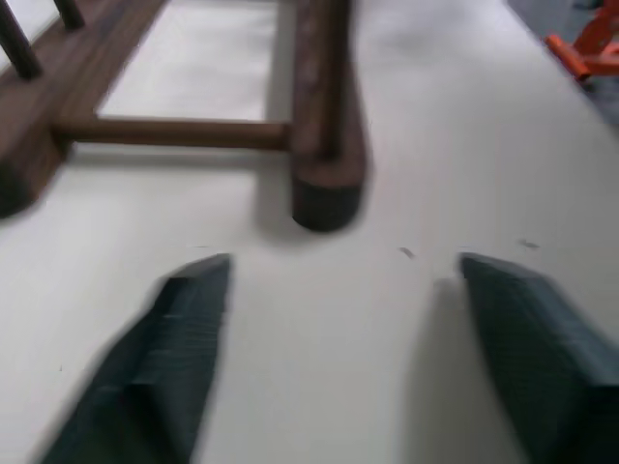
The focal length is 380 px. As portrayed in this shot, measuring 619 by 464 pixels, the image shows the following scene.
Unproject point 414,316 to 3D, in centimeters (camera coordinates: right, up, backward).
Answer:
(2.7, -2.2, -9.9)

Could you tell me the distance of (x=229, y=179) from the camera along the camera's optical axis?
0.415 ft

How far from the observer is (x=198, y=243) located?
110mm

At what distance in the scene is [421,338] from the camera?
95mm

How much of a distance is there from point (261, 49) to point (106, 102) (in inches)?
2.91

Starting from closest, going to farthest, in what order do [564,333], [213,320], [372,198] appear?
[564,333] → [213,320] → [372,198]

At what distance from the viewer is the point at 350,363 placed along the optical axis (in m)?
0.090

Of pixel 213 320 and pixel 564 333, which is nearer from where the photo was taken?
pixel 564 333

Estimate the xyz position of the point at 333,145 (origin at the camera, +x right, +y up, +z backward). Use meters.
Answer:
(0.006, 0.024, -0.104)

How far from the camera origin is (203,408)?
79 millimetres

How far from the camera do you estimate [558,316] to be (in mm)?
67

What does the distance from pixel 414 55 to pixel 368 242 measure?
4.82 inches

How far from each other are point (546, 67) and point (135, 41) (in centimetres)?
20.3

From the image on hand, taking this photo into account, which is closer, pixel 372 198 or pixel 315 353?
pixel 315 353

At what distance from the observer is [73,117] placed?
126mm

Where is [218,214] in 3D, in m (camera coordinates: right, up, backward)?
(-0.028, 0.006, -0.117)

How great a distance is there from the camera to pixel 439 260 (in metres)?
0.110

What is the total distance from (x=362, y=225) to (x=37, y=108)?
0.353ft

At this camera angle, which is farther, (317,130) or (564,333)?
(317,130)

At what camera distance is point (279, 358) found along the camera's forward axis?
0.296ft

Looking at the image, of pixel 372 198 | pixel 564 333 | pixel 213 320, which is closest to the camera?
pixel 564 333

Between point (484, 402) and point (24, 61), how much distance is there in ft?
0.547
